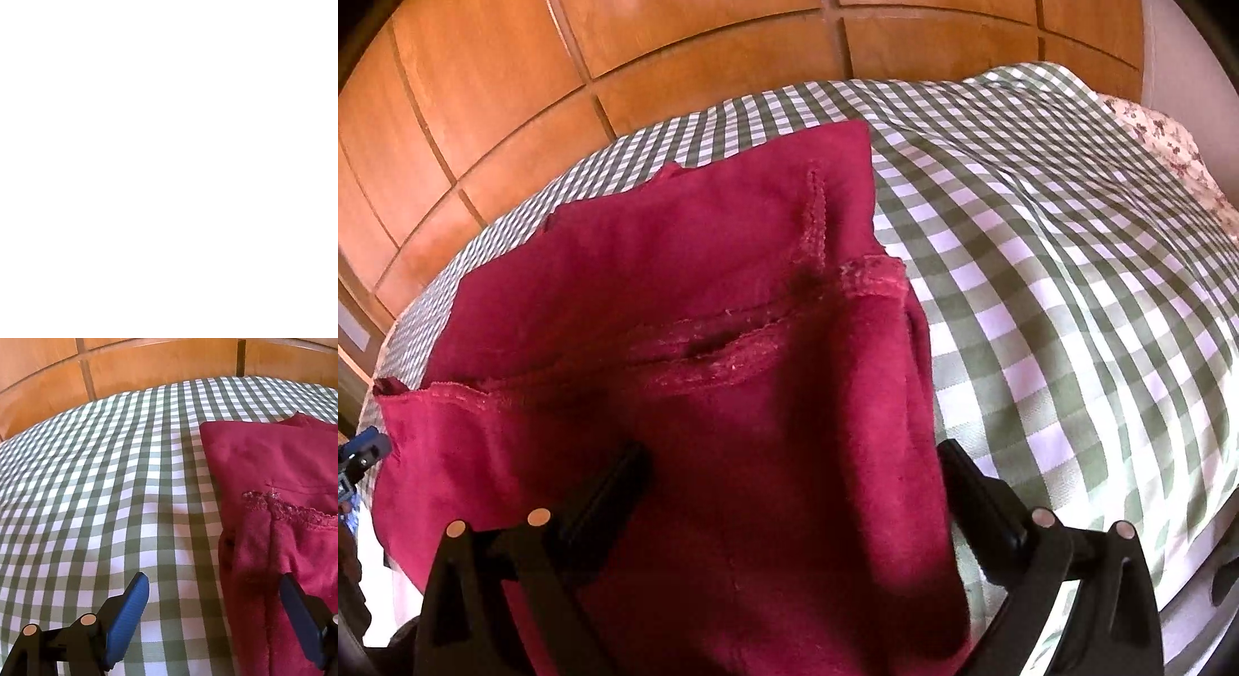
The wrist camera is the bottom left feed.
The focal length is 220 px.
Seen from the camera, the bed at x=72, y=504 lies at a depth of 26.5 cm.
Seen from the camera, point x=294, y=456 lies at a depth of 19.2 cm.
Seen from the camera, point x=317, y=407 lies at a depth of 35.9 cm.
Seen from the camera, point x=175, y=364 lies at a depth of 48.7 cm.
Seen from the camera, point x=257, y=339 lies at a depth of 40.9 cm.
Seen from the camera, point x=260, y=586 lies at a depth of 10.9 cm.
